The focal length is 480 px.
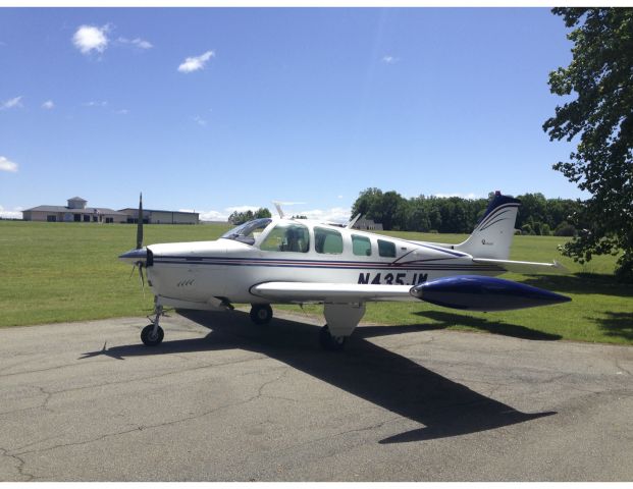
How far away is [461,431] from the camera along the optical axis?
5.51 m

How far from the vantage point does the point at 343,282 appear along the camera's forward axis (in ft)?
33.3

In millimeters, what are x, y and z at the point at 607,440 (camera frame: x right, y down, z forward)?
(3195, 2158, 5328)

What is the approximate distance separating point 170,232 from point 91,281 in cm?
5198

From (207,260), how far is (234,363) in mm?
2150

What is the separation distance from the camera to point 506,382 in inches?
292

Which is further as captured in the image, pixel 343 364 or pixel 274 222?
pixel 274 222

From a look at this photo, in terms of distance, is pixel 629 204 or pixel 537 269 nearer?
pixel 537 269

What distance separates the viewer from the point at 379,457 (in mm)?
4777

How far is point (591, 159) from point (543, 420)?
19.5m

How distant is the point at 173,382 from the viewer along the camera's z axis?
22.9 feet

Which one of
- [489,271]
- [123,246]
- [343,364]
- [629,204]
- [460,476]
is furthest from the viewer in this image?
[123,246]

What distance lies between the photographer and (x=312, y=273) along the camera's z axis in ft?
32.5

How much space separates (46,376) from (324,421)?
4334 millimetres

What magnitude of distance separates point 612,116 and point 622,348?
43.5 ft

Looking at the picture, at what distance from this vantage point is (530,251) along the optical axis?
52.6 meters

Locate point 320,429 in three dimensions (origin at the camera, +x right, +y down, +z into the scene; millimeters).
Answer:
(46, 2081, 5449)

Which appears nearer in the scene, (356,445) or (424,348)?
(356,445)

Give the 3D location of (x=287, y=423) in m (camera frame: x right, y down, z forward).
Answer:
(-0.33, 2.07, 5.59)

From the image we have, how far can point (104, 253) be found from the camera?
111 ft

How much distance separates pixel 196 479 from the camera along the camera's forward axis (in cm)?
426

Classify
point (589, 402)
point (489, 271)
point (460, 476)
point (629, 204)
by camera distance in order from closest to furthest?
point (460, 476) → point (589, 402) → point (489, 271) → point (629, 204)

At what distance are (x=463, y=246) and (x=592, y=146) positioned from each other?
1329 cm
